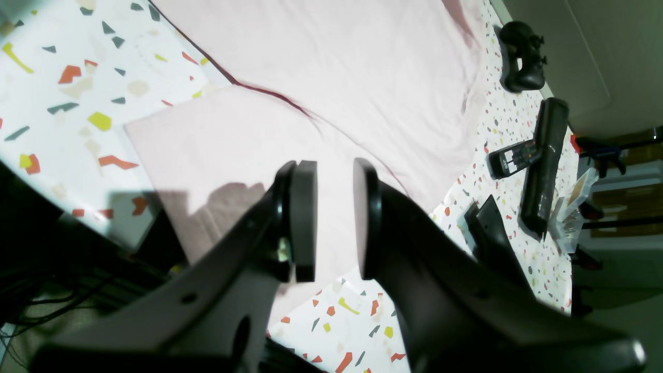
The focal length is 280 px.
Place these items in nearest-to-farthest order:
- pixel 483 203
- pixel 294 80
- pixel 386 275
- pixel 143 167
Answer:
pixel 386 275, pixel 143 167, pixel 294 80, pixel 483 203

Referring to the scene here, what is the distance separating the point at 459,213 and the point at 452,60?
25.7 cm

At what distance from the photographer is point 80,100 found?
0.615ft

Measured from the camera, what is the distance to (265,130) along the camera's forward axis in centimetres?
26.6

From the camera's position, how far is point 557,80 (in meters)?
0.700

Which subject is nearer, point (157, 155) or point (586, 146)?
point (157, 155)

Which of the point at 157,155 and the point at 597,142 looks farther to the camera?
the point at 597,142

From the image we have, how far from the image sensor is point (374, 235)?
0.089 m

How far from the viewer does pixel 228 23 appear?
257 millimetres

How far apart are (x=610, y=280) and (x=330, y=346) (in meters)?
1.722

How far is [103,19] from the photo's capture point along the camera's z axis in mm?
201

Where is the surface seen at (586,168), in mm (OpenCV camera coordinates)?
(695, -51, 769)

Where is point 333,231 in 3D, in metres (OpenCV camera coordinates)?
(0.001, 0.046, 0.291)

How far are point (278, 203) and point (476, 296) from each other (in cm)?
5.9

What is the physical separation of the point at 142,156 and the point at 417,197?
11.98 inches

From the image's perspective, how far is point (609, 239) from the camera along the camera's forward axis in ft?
4.145

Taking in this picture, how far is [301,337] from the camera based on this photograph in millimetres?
251

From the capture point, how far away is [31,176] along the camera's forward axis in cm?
16.9

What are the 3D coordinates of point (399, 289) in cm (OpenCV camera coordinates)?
(1.9, 2.9, 8.1)

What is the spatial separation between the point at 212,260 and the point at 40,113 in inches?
7.81

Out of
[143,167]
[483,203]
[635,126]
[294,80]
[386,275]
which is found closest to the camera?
[386,275]

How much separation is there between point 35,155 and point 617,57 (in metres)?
0.970

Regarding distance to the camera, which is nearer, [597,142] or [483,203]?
[483,203]
